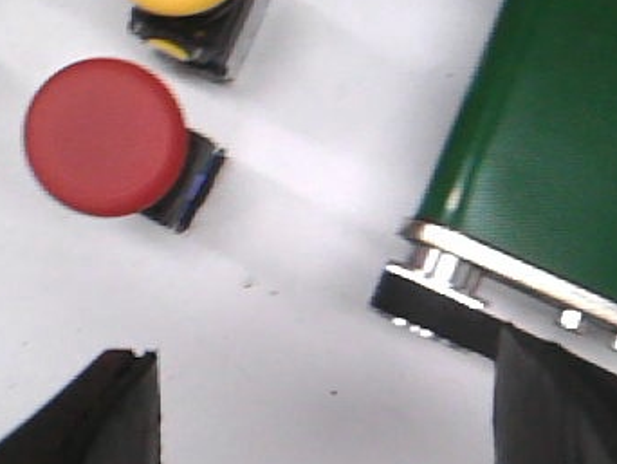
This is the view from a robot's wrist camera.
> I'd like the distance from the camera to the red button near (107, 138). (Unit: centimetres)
20.8 cm
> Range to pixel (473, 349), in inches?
8.3 in
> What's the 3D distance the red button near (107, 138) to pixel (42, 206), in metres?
0.084 m
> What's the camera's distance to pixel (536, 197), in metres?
0.210 m
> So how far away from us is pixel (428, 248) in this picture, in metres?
0.211 m
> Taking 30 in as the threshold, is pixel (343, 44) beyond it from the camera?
nope
